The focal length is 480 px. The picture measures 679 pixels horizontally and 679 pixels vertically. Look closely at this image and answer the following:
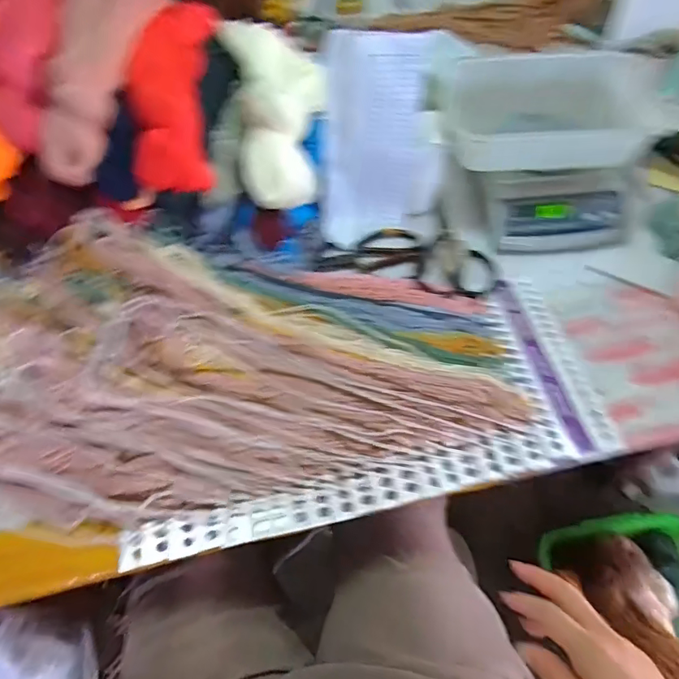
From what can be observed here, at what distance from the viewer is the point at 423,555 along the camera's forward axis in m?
0.569

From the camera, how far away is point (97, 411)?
20.66 inches

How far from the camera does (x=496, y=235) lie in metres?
0.651

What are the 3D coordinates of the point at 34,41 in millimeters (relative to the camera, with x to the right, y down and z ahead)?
(-337, -330, 525)

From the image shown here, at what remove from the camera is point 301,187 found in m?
0.611

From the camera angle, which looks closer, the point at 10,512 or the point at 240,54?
the point at 10,512

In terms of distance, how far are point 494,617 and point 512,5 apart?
1159mm

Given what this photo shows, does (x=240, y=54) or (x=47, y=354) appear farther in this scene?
(x=240, y=54)

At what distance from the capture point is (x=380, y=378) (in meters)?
0.531

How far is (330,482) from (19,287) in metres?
0.427

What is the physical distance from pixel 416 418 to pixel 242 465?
0.188 m

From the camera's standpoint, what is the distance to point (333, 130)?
2.016 feet

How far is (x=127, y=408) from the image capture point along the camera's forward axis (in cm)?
52.8

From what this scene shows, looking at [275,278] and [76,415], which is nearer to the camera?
[76,415]

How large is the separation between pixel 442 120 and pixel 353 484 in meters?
0.477

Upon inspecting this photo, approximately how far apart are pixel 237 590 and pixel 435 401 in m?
0.352

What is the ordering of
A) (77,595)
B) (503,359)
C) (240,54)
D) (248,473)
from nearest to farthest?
(248,473)
(503,359)
(240,54)
(77,595)

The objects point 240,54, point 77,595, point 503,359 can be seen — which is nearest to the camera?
point 503,359

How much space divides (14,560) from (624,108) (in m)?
0.948

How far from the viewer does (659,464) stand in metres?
0.967

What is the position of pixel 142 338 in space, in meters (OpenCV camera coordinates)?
(-0.222, -0.002, 0.541)

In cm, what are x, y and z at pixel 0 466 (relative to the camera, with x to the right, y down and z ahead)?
(-35.1, 13.1, 50.1)

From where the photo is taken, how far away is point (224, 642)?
1.621ft
